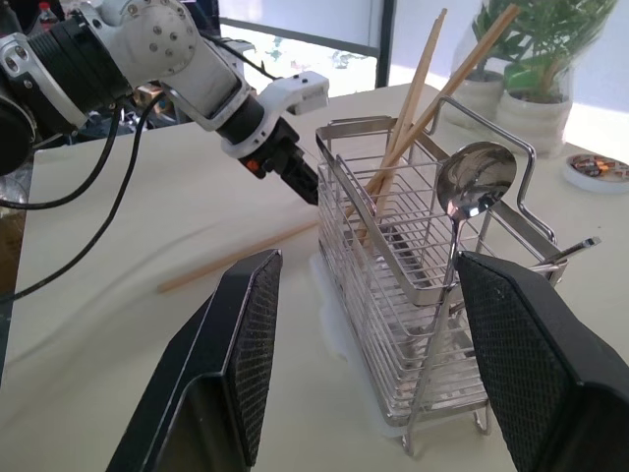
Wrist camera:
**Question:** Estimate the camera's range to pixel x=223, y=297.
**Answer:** 7.2 cm

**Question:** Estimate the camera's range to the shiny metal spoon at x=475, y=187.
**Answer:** 22.4 cm

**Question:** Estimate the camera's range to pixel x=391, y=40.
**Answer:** 104.5 cm

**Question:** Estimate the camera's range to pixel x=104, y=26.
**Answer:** 26.1 cm

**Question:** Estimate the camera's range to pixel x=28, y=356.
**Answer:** 31.8 cm

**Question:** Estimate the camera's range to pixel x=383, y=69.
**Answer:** 109.9 cm

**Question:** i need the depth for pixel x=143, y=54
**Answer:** 27.5 cm

